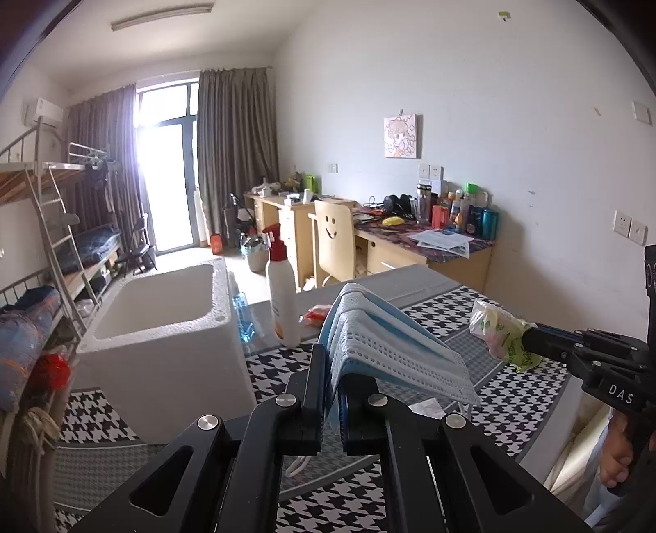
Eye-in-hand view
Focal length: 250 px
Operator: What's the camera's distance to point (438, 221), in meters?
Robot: 1.186 meters
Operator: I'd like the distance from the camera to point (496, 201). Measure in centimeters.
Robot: 100.2 centimeters
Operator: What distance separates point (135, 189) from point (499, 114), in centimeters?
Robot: 392.9 centimeters
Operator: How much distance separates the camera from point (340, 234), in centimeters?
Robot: 123.3 centimeters
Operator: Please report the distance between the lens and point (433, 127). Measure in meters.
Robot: 1.171 meters
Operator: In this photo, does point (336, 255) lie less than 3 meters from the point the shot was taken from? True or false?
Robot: true
